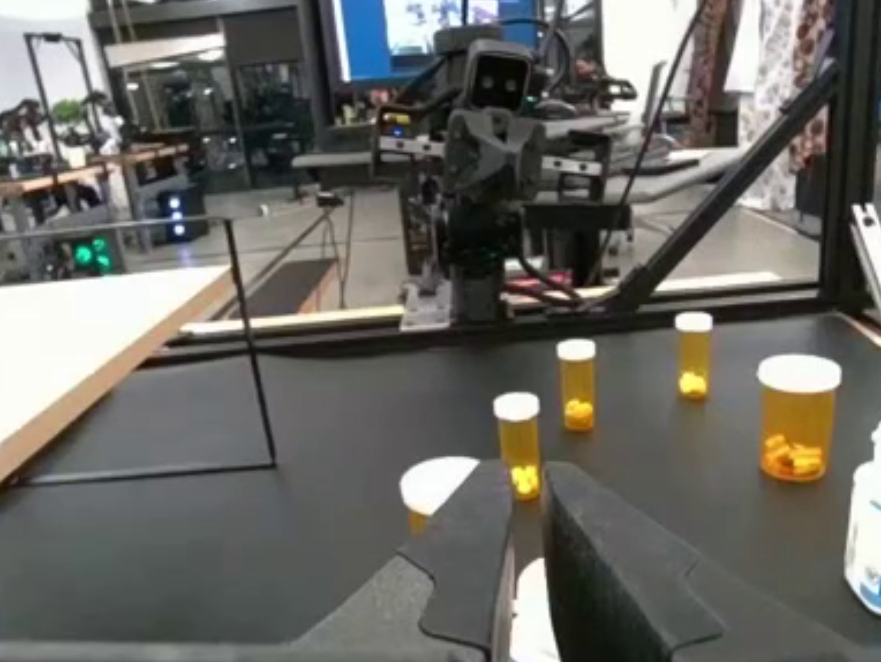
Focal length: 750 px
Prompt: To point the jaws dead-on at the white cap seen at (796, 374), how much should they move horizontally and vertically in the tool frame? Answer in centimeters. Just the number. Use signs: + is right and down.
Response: [+19.2, +9.5]

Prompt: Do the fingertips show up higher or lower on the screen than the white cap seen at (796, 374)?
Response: lower

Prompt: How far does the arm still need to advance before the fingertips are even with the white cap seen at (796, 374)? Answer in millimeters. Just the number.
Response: 316

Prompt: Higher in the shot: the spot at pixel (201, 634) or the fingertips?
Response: the fingertips

